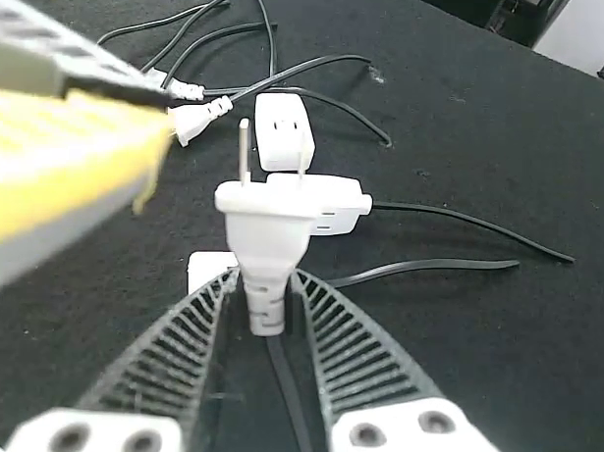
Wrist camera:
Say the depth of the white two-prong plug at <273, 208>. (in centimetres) 10.6
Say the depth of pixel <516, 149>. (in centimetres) 30.5
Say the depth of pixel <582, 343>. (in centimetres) 23.5
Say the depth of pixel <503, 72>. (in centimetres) 34.9
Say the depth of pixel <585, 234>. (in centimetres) 27.5
